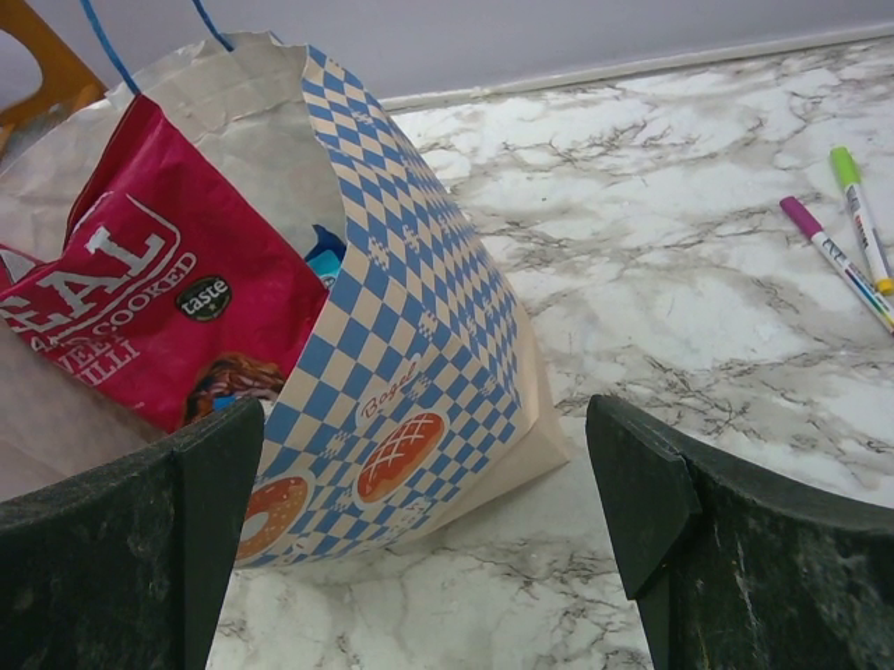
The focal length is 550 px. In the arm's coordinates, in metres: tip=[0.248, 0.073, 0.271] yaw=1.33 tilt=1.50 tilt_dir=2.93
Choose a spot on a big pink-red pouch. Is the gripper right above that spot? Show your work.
Big pink-red pouch: pixel (178, 306)
Going straight down, the gripper lands at: (575, 584)
Gap right in the image ~ -0.174 m
Gap up in the image ~ 0.124 m
Image right, in the arm's axes = (cos(yaw), sin(yaw)) = (cos(1.33), sin(1.33)) = (0.238, 0.971)
Image up, in the arm's axes = (-sin(yaw), cos(yaw)) = (-0.971, 0.238)
Move = gap right * image right + gap up * image up = -0.174 * (0.238, 0.971) + 0.124 * (-0.971, 0.238) = (-0.162, -0.139) m
New position = tip + move = (0.248, 0.073) + (-0.162, -0.139) = (0.086, -0.066) m
Distance to move = sqrt((-0.162)**2 + (-0.139)**2) = 0.213 m
Lined up (within 0.02 m)? 0.213 >= 0.02, so no
